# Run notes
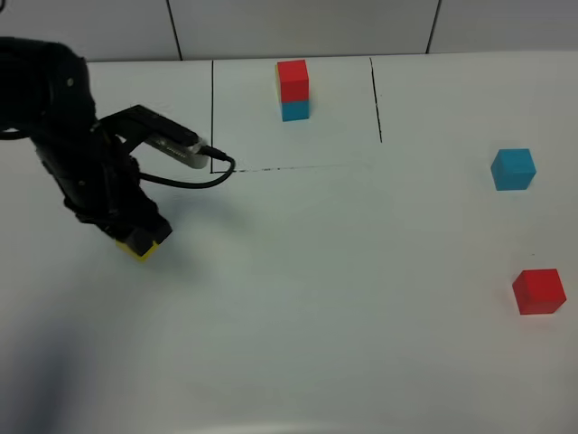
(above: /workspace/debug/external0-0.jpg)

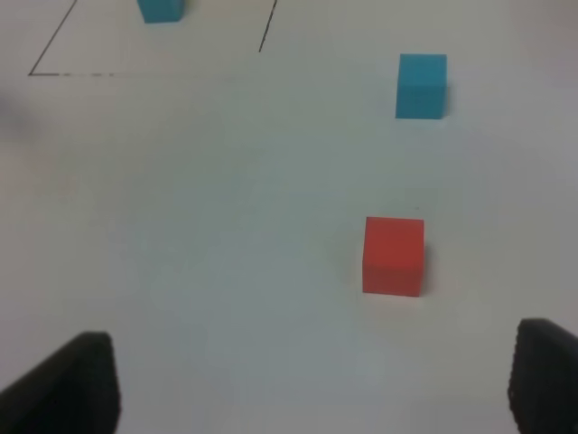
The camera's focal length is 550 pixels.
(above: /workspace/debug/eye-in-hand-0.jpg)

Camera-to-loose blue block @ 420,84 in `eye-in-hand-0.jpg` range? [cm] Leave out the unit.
47
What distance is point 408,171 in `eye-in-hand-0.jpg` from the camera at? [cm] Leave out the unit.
47
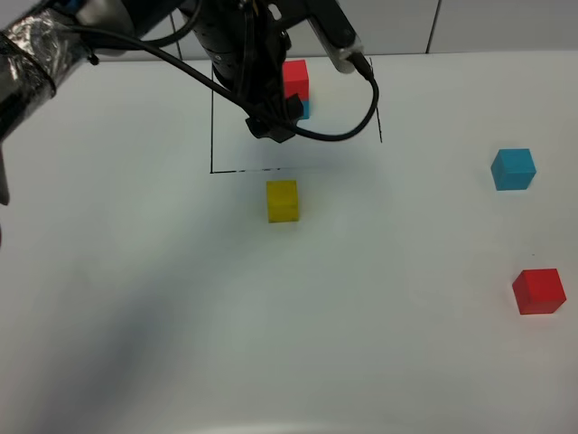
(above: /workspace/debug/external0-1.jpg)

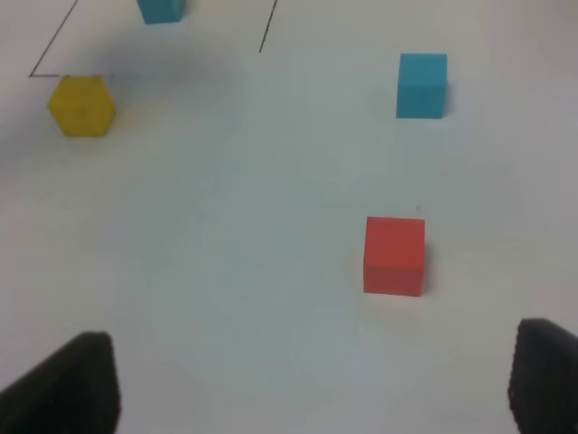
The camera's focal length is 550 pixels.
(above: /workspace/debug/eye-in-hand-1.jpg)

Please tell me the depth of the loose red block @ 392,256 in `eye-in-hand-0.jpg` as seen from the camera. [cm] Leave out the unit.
37
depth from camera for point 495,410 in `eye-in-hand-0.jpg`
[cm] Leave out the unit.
34
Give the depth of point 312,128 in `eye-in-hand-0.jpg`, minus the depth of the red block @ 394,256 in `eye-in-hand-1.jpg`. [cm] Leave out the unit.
14
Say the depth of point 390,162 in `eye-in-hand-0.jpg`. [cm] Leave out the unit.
48
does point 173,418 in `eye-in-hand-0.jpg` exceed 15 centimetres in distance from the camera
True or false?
true
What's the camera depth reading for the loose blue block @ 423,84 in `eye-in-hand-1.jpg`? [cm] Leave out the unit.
47
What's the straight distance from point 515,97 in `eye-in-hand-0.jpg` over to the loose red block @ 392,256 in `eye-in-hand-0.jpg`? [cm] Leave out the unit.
24
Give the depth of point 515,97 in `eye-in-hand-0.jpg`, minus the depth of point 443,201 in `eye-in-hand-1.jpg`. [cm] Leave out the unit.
7
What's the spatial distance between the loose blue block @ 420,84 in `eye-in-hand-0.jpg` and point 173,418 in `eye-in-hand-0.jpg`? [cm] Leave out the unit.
32
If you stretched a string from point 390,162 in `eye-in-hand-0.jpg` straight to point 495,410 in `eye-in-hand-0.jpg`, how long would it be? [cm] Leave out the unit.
22
